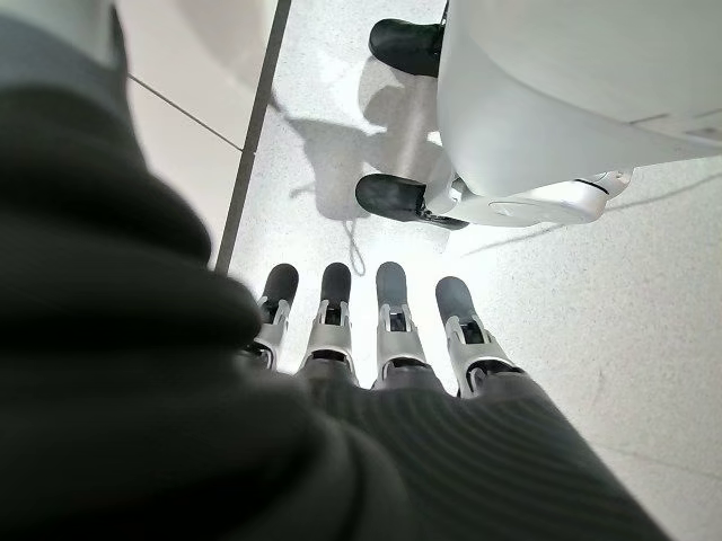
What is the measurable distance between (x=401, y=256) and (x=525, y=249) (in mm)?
192

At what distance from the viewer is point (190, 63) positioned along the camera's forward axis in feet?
1.123

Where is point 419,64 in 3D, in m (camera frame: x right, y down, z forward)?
(0.129, -0.311, 0.497)

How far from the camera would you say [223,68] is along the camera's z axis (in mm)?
392

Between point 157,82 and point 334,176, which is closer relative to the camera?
point 157,82

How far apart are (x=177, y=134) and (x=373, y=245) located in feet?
1.048

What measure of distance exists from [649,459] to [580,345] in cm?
20.6

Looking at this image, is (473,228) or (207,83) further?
(473,228)

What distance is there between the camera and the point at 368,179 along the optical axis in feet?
1.693

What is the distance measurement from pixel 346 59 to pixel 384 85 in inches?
2.84

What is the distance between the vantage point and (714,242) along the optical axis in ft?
1.598

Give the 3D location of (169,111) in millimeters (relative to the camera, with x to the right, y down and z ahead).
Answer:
(-163, -164, 337)

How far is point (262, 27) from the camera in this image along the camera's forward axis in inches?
17.17

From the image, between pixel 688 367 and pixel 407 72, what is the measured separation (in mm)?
622

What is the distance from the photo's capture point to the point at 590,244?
1.683 ft

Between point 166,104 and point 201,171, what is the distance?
0.094 metres

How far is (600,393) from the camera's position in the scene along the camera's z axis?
1.690 feet

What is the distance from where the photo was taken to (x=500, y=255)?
530mm

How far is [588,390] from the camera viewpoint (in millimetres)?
518

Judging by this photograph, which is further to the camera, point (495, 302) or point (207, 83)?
point (495, 302)

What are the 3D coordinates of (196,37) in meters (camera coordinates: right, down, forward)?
(-0.138, -0.241, 0.340)
